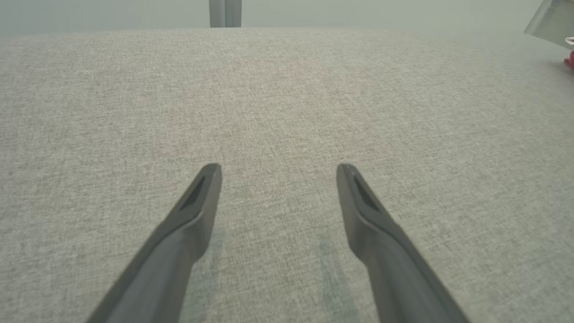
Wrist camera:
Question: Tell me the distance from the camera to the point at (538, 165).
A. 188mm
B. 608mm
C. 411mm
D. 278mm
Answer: A

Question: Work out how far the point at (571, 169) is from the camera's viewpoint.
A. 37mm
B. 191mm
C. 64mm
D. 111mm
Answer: B

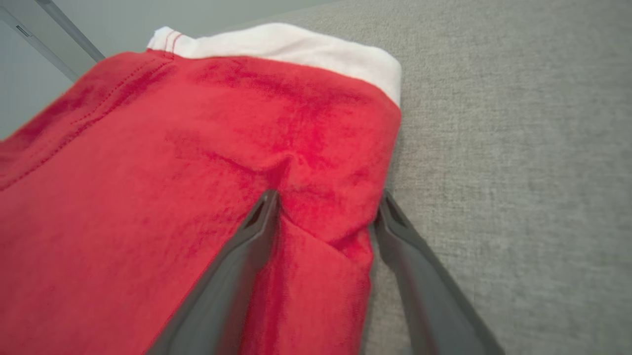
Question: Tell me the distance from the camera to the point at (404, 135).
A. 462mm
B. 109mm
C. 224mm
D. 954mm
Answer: B

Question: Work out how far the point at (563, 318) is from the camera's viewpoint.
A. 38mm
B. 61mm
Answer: B

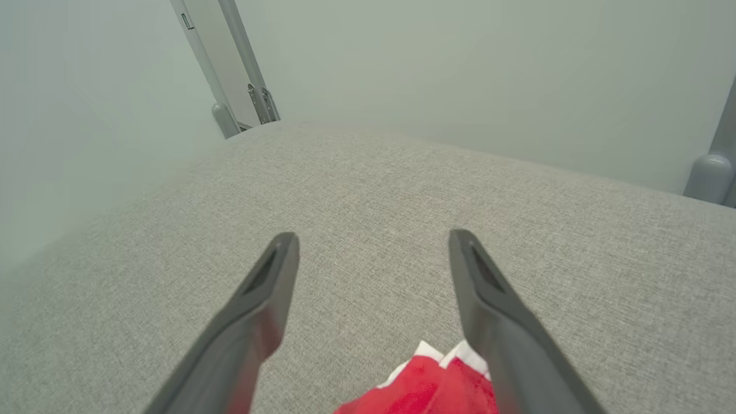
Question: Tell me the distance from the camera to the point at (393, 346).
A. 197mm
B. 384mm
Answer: A

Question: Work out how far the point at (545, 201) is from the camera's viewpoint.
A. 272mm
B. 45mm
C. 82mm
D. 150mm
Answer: A

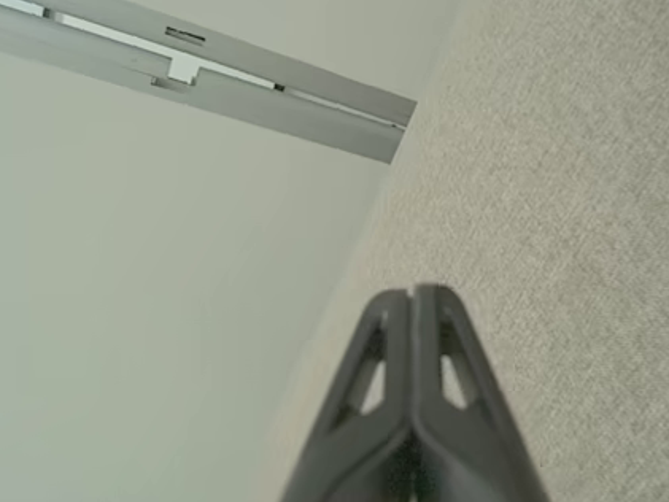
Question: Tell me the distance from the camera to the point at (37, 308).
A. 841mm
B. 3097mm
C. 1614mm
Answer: A

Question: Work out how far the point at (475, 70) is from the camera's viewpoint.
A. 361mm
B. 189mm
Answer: A

